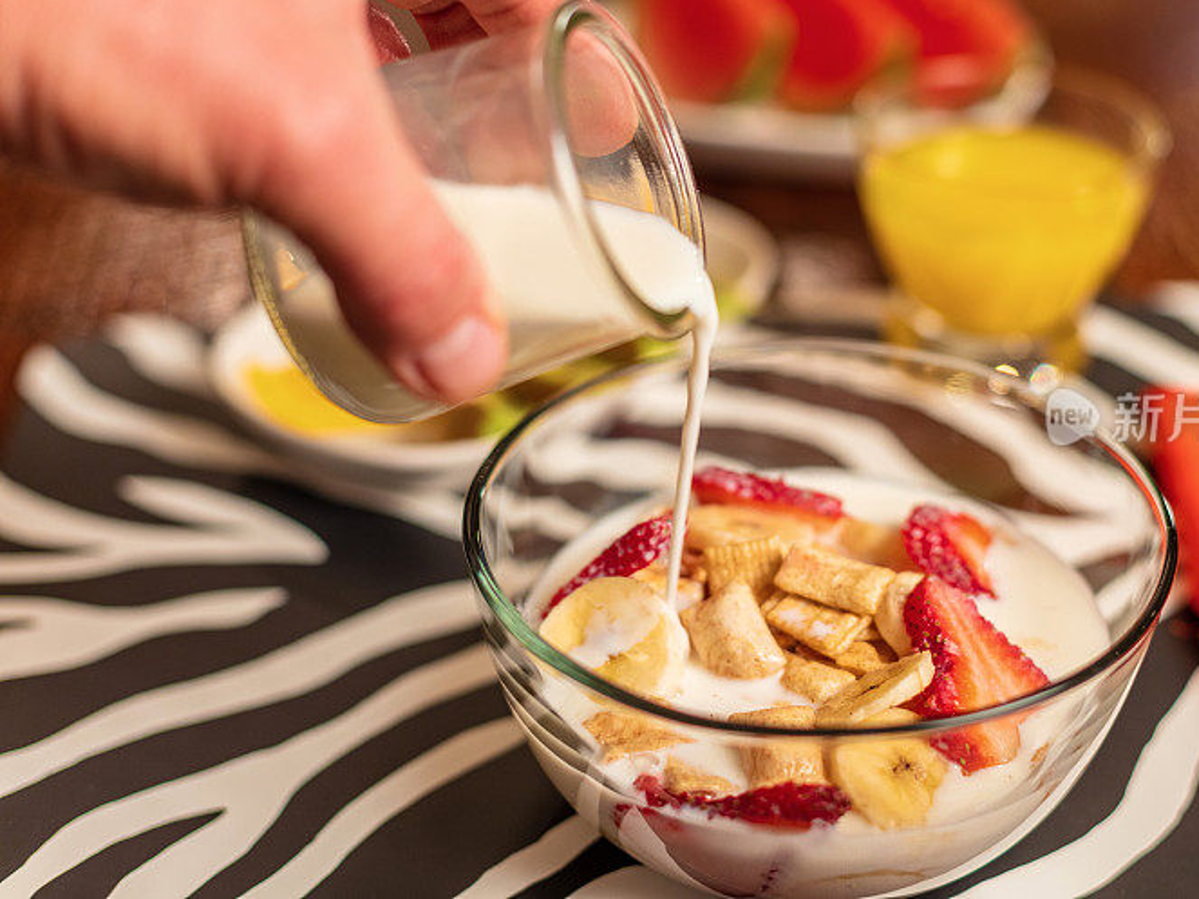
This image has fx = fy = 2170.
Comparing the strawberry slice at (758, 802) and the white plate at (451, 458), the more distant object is the white plate.
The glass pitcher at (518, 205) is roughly 64 millimeters across.
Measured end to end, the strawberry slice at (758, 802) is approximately 40 millimeters.
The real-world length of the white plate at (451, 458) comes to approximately 142 millimeters.
